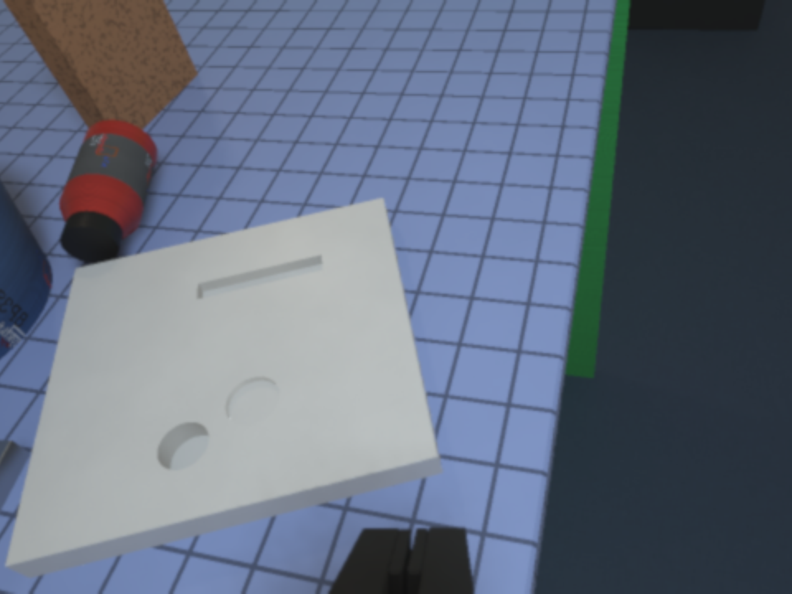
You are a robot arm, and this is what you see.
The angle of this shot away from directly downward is 41°.
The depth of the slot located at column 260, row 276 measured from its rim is 0.7 cm.
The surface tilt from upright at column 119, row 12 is 0°.
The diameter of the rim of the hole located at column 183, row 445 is 2.3 cm.
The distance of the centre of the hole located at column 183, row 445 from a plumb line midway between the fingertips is 15.6 cm.
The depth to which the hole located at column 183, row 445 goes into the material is 1.3 cm.
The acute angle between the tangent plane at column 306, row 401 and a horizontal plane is 0°.
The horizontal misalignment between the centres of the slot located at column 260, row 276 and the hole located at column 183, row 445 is 9.9 cm.
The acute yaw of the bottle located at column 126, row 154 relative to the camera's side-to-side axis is 86°.
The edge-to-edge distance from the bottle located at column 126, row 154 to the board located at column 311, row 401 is 0.9 cm.
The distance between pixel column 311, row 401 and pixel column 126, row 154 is 22.0 cm.
